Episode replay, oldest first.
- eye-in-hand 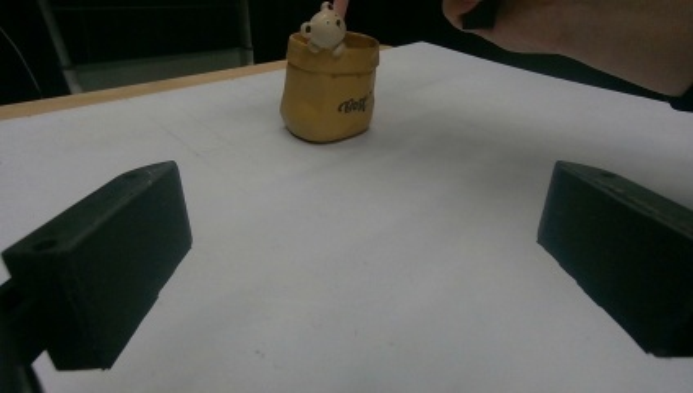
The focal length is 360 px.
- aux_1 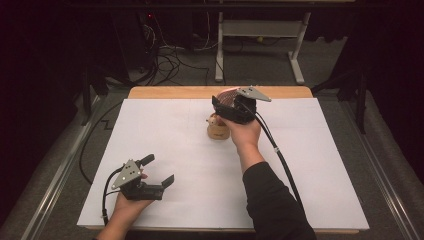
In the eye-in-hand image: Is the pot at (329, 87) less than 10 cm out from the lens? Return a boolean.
false
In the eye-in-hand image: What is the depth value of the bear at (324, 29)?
approximately 24.9 cm
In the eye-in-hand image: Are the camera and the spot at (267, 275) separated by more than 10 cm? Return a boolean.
true
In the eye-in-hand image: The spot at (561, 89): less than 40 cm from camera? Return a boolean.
false
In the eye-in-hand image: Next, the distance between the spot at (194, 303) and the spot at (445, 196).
approximately 17.7 cm
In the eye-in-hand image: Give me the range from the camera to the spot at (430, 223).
approximately 22.9 cm
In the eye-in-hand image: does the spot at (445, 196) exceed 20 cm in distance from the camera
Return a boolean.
true
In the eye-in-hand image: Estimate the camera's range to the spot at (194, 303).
approximately 16.5 cm
